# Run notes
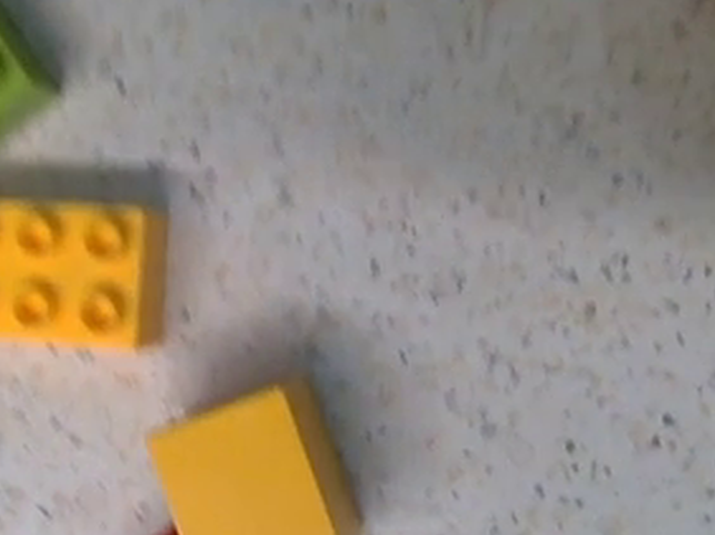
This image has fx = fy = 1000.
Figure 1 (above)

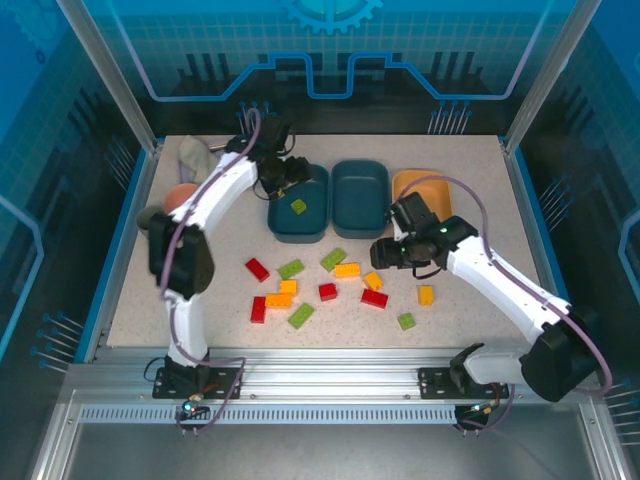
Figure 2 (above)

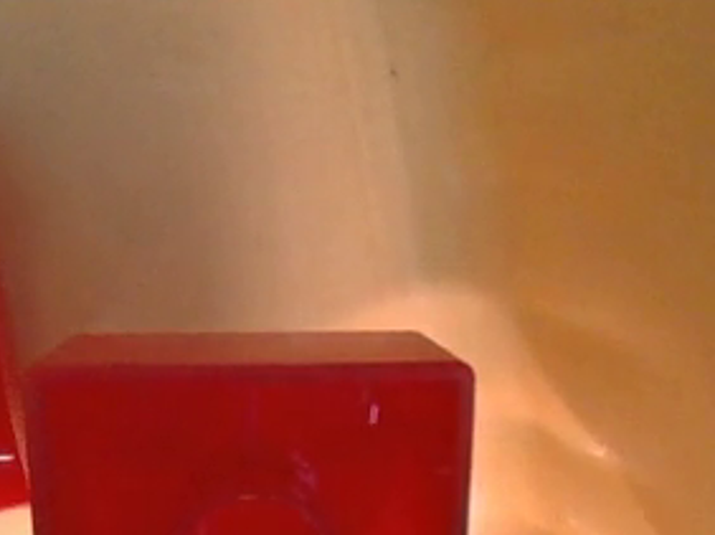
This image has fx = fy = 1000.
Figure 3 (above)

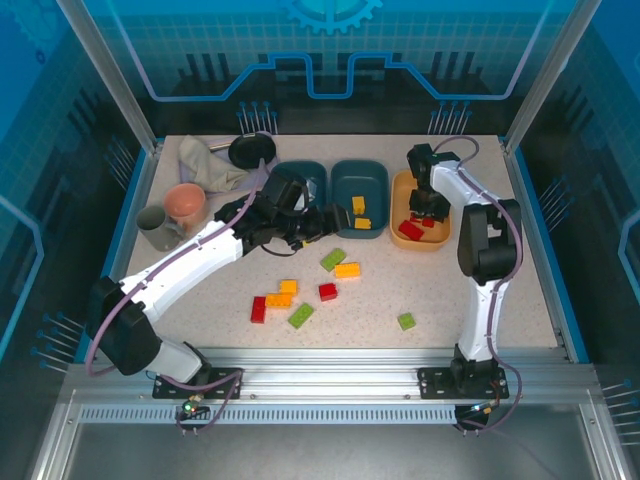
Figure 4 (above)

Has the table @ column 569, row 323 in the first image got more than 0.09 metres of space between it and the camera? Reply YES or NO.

YES

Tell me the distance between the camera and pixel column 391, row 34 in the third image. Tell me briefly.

Maybe 0.125 metres.

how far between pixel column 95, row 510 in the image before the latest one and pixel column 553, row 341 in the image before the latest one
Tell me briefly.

Estimated: 0.068 metres.

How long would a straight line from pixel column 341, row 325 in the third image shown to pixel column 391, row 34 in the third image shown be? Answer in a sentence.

My estimate is 0.037 metres.

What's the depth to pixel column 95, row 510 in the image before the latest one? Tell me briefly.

0.069 metres.

